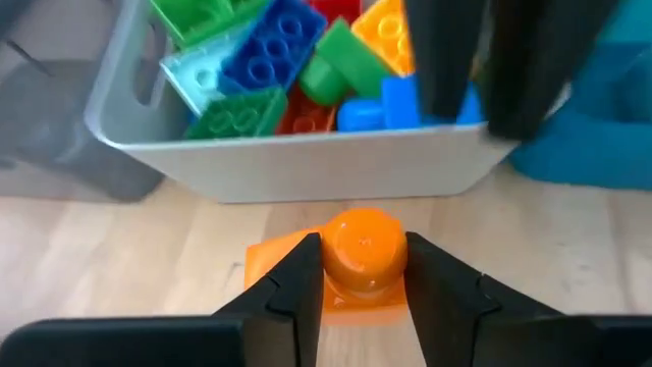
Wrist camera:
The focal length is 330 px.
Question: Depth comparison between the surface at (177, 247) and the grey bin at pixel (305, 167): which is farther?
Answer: The surface at (177, 247).

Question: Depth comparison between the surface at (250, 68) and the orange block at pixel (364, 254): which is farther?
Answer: The surface at (250, 68).

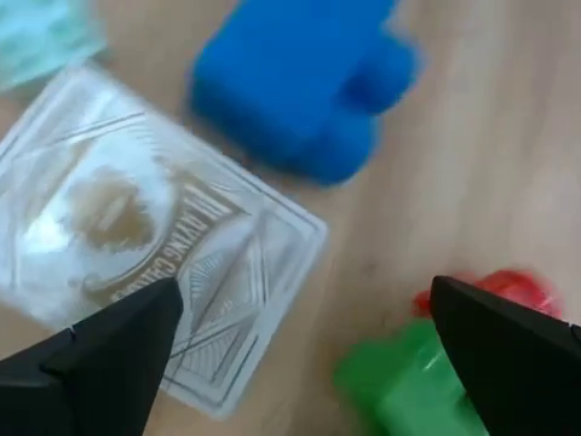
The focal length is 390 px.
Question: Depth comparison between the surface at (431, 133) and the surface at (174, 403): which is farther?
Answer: The surface at (431, 133).

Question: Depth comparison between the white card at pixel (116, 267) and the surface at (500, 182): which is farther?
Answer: The surface at (500, 182).

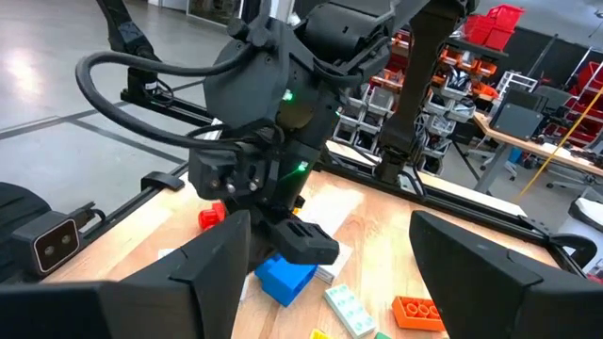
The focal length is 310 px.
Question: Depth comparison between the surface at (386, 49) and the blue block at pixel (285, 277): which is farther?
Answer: The blue block at pixel (285, 277).

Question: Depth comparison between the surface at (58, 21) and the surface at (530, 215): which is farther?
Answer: The surface at (58, 21).

